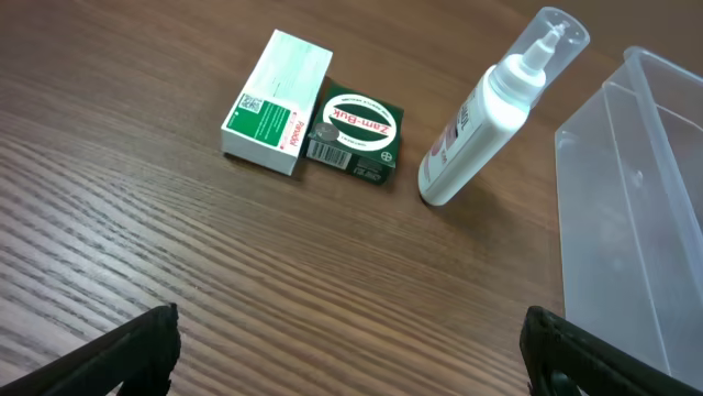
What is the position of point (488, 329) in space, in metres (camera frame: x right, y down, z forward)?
(0.090, 0.086, 0.234)

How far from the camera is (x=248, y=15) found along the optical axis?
1.084 feet

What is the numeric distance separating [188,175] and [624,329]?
284 mm

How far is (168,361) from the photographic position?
0.297ft

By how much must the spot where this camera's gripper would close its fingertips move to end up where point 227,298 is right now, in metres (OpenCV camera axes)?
(-0.068, 0.021, 0.101)

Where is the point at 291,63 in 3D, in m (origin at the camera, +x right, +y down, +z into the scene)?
(-0.046, -0.104, 0.273)

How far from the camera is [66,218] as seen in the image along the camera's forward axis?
0.633 ft

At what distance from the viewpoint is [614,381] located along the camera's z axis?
63 millimetres

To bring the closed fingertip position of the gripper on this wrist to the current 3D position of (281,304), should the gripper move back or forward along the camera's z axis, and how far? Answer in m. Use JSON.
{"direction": "forward", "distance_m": 0.108}

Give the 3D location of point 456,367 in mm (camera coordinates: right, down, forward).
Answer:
(63, 102, 214)

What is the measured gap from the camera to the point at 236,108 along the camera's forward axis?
234 mm

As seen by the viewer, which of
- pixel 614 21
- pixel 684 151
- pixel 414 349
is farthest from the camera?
pixel 614 21

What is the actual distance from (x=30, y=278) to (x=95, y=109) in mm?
114

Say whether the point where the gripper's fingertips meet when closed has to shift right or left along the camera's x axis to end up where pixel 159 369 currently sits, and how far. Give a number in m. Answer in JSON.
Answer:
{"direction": "left", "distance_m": 0.046}

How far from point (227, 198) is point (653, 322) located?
0.841ft

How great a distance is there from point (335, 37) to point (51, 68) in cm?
23.1

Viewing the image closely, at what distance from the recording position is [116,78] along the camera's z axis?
0.820 ft

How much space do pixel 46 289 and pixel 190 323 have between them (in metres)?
0.070

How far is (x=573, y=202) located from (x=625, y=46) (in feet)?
1.281

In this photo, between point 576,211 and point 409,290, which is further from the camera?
point 576,211

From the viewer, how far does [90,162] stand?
213mm

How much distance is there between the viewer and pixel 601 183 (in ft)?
0.897

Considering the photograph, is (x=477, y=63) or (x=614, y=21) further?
(x=614, y=21)

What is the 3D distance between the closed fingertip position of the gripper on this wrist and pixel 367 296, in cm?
12.9

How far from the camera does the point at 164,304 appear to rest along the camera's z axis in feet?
0.609

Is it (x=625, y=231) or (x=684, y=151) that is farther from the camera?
(x=684, y=151)

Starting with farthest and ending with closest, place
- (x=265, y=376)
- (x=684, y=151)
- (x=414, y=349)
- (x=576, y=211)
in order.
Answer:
(x=684, y=151), (x=576, y=211), (x=414, y=349), (x=265, y=376)
